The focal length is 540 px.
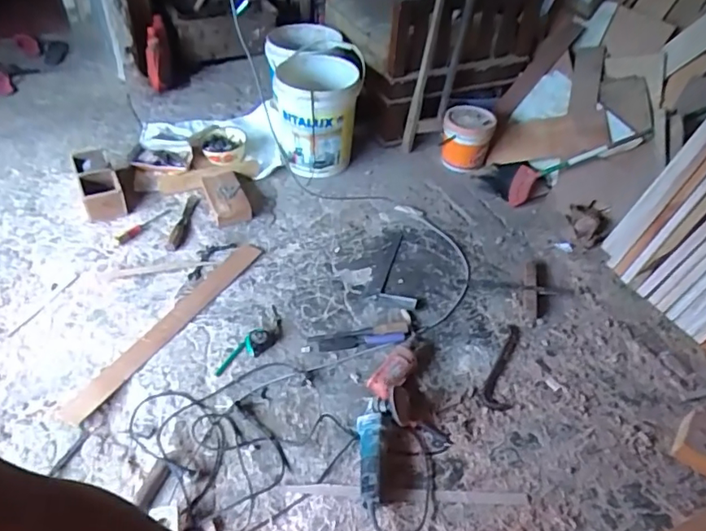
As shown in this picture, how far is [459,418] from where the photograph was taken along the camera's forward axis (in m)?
1.37

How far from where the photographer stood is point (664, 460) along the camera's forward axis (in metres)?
1.32

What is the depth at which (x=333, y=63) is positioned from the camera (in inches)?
74.91

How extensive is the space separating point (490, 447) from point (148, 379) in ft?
2.88

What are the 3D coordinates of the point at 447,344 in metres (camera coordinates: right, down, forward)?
(0.270, 0.224, 1.543)

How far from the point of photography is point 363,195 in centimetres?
198.3

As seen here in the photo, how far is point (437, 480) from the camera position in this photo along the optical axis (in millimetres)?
1251

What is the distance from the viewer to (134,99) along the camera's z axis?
7.370 feet

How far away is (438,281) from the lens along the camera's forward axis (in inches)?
67.94

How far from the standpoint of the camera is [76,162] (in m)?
1.82

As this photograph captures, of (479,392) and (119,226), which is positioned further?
(119,226)

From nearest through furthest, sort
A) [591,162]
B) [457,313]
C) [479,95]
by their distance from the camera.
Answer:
1. [457,313]
2. [591,162]
3. [479,95]

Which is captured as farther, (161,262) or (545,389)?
(161,262)

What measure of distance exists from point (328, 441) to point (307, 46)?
4.844ft

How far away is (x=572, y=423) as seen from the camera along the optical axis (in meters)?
1.39

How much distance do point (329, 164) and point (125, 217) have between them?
73.2 cm

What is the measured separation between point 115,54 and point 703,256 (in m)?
2.26

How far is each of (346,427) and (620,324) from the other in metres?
0.89

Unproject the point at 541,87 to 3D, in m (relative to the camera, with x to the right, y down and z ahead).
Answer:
(0.818, -0.772, 2.355)

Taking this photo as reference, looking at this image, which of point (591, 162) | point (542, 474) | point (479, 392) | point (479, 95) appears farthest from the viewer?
point (479, 95)

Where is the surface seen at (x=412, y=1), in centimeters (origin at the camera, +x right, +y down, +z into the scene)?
(22.5, -99.4, 204.2)

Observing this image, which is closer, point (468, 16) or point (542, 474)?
point (542, 474)

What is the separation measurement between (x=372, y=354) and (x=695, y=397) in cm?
87.3
